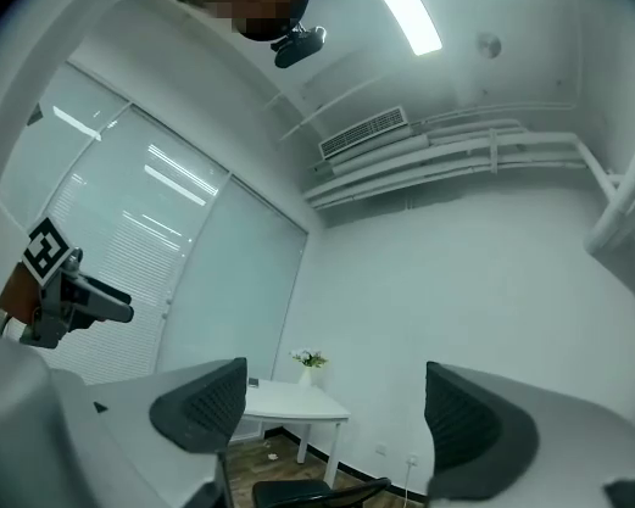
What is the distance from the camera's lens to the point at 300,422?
80.3 centimetres

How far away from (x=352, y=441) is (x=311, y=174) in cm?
299.7

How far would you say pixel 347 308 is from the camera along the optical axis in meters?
1.782

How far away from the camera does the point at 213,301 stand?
1.366m

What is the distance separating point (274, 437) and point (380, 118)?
326.8cm

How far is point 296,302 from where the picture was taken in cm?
202.0

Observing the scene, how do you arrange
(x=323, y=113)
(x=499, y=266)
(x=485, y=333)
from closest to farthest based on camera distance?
1. (x=485, y=333)
2. (x=499, y=266)
3. (x=323, y=113)

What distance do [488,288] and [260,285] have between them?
6.414 ft

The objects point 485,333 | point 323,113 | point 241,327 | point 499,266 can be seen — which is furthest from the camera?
point 323,113

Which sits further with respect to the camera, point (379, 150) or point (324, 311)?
point (324, 311)

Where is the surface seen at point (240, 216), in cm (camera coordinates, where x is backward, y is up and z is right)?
(-162.8, 35.1, -70.0)

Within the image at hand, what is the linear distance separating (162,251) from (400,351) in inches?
77.18

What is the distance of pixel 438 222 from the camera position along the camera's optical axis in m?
1.563

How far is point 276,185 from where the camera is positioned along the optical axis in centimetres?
195.4

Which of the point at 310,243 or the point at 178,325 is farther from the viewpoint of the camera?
the point at 310,243

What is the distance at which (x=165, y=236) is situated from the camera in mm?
1143

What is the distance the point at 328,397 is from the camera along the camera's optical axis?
1.156m

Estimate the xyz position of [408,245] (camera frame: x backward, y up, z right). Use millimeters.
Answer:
(-1662, 95, 884)

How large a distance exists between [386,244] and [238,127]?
1.934m

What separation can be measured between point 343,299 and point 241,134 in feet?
6.522

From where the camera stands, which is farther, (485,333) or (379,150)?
(379,150)

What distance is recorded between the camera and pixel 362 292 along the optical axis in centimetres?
175.6

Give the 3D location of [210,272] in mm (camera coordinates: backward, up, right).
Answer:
(-1375, -132, -863)
